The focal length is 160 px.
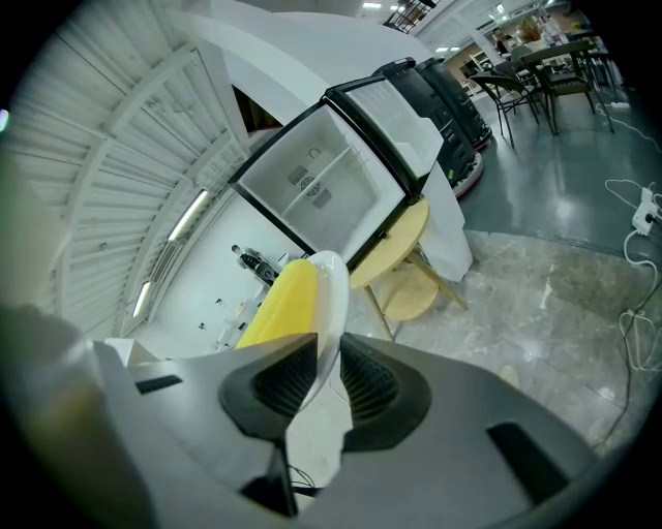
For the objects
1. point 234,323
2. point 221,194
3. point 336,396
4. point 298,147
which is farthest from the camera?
point 234,323

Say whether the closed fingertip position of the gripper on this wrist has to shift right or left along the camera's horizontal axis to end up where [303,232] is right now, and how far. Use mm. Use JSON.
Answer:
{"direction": "left", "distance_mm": 109}

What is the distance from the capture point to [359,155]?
0.501 m

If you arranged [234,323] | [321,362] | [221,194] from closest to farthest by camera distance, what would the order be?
[321,362]
[221,194]
[234,323]

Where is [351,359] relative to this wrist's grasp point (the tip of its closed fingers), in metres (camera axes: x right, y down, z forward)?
(0.021, 0.011, -0.014)

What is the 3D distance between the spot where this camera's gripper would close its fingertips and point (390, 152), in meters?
0.559

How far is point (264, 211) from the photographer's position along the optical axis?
1.383ft

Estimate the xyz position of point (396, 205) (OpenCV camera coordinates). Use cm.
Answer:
(24.1, -20.4, 52.7)

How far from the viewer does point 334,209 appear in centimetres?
67.7

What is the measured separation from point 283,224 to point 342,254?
23.8cm

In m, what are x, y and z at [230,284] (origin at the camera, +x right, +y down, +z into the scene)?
(-2.594, 0.618, 3.624)

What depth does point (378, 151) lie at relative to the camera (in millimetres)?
454

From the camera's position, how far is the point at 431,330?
31.86 inches

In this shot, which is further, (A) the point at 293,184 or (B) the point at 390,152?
(A) the point at 293,184

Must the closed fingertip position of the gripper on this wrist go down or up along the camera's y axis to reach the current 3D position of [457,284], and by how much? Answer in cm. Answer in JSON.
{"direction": "down", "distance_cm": 10.4}

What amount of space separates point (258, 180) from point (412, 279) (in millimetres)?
888

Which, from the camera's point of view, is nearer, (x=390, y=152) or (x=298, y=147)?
(x=390, y=152)

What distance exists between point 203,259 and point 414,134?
4.707m

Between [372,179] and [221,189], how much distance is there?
4074mm

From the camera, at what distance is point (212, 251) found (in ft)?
11.272

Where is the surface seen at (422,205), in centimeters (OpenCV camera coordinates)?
(32.3, -19.6, 48.5)

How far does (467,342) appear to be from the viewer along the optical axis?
0.611 metres

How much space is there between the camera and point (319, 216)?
2.190 ft

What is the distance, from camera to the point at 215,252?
345.4 centimetres

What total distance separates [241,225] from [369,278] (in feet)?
12.752

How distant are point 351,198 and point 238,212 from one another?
145.18 inches

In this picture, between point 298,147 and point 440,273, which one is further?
point 440,273
